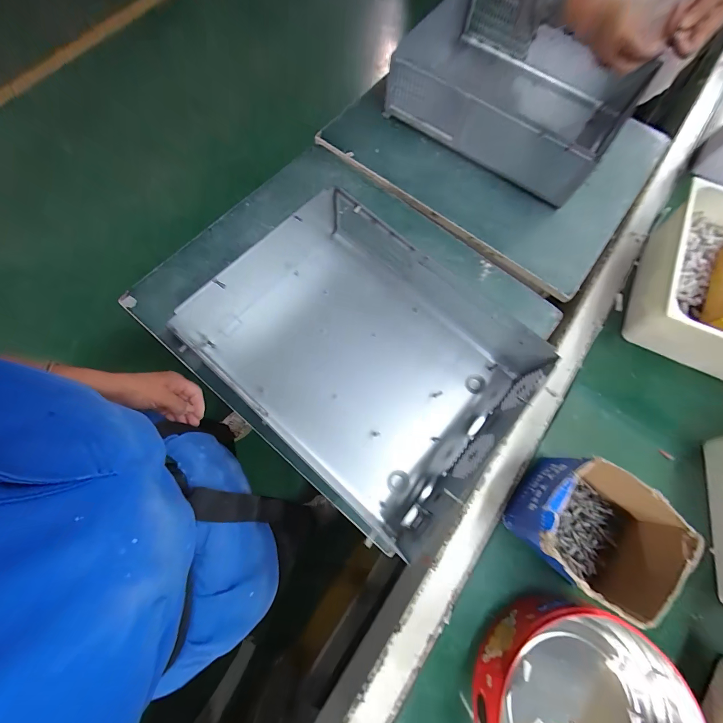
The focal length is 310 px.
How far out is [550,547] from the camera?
35.4 centimetres

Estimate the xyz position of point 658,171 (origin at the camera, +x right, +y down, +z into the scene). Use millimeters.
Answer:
(637, -406, 670)

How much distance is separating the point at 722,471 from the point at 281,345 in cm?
69.5

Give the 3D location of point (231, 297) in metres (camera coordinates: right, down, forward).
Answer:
(-0.203, -0.100, 0.488)

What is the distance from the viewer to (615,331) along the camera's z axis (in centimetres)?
56.0

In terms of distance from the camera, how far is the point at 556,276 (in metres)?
0.570

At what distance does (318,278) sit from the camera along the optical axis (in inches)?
22.44

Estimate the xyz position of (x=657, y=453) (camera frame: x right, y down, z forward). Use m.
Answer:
(0.481, 0.149, 0.507)

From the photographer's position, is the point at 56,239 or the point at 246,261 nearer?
the point at 246,261

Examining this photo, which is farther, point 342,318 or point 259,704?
point 259,704

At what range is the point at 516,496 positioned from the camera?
45.8 centimetres

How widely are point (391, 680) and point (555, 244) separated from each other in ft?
2.381

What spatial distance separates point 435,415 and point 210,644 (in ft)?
1.258

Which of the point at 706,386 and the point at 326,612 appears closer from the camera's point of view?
the point at 706,386

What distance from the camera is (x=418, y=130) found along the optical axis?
66.5 cm

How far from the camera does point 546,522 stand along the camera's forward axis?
14.54 inches

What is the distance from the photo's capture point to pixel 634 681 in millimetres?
404

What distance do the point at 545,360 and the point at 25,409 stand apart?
525mm

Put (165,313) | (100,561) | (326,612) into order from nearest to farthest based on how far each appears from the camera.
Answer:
(100,561), (165,313), (326,612)

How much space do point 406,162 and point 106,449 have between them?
670mm

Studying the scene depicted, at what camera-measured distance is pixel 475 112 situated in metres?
0.598

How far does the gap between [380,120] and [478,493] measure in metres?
0.819

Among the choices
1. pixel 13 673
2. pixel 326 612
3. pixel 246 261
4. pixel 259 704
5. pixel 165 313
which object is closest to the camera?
pixel 13 673
